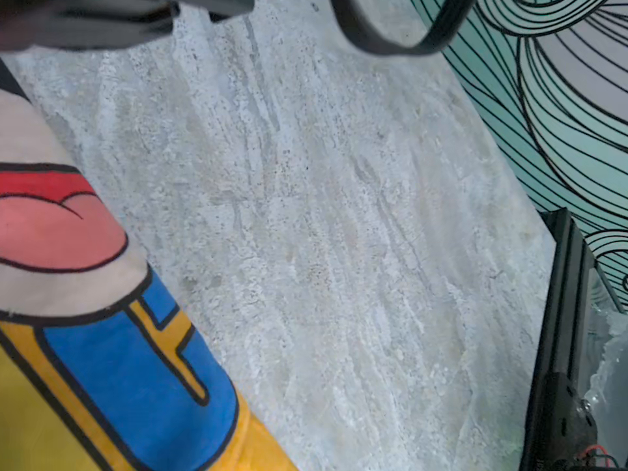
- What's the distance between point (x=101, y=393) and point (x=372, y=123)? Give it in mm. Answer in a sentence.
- The straight-line distance between point (x=101, y=393) and point (x=372, y=123) is 240 millimetres.
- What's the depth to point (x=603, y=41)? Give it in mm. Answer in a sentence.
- From where the picture was taken, point (x=603, y=41) is about 416 millimetres away.
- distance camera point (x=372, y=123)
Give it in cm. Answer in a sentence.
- Relative to the camera, point (x=372, y=123) sits at a depth of 30.9 centimetres.
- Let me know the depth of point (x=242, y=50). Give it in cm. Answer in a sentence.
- Seen from the camera, point (x=242, y=50) lies at a depth of 24.7 centimetres.
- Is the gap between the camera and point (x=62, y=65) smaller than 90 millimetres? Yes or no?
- no
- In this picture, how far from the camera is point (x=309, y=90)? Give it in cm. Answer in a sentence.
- The camera is separated from point (x=309, y=90) by 27.4 centimetres.
